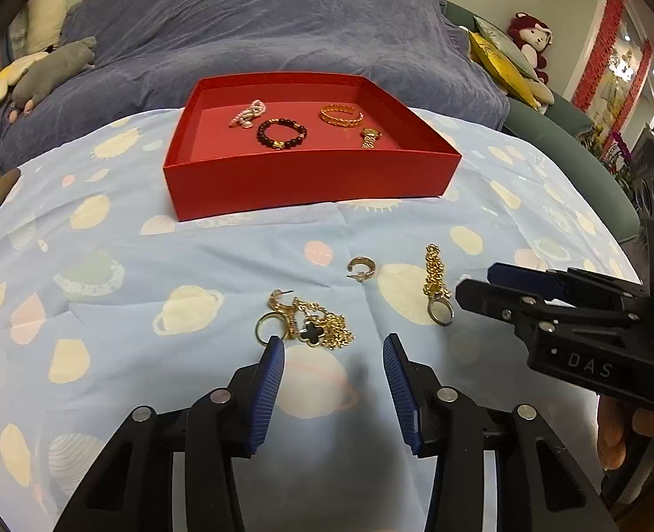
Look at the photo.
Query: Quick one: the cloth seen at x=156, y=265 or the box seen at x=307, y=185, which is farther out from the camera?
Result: box
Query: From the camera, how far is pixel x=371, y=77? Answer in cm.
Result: 73.1
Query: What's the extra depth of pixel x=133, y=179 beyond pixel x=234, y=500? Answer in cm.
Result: 16.7
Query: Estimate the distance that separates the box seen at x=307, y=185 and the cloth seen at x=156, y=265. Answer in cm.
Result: 12.0
